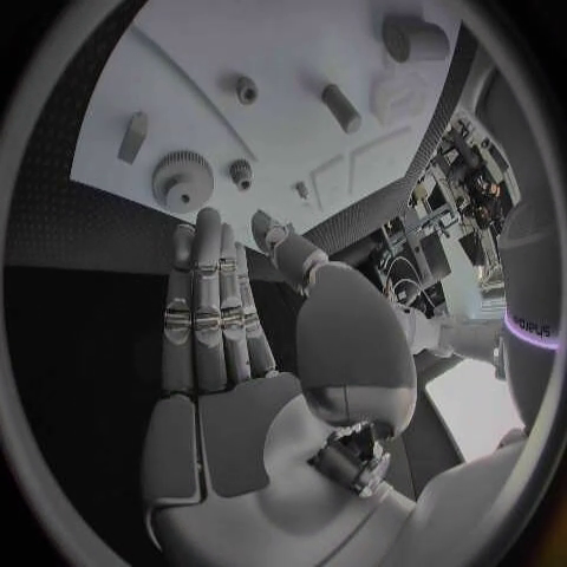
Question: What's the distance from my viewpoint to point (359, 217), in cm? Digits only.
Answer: 44.2

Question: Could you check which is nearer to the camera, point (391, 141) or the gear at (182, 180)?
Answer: gear at (182, 180)

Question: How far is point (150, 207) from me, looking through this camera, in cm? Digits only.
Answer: 13.4

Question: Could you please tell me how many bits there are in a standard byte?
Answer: Eight bits

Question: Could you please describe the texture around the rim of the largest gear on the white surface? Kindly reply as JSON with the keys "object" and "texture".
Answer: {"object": "largest gear", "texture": "ridged with many small teeth"}

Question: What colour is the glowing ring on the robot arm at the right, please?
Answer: Pale purple

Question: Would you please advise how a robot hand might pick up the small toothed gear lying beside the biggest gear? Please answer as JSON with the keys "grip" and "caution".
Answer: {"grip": "pinch it gently by its sides between the thumb and a fingertip", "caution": "avoid knocking the larger gear next to it"}

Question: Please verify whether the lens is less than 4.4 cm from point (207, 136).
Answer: No.

